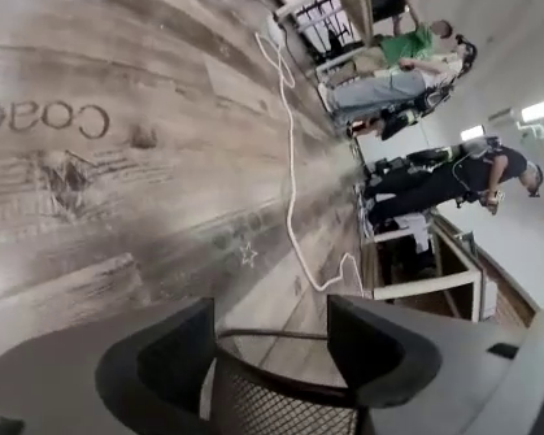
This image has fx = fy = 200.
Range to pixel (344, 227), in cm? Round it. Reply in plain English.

In this image, the depth of pixel (344, 227) is roughly 86 cm.

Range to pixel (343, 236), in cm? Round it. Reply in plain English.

In this image, the depth of pixel (343, 236) is roughly 80 cm.

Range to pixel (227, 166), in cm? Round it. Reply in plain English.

In this image, the depth of pixel (227, 166) is roughly 27 cm.

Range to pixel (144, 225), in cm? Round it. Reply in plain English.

In this image, the depth of pixel (144, 225) is roughly 16 cm.

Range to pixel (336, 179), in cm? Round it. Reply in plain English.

In this image, the depth of pixel (336, 179) is roughly 100 cm.

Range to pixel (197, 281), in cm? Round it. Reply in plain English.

In this image, the depth of pixel (197, 281) is roughly 19 cm.

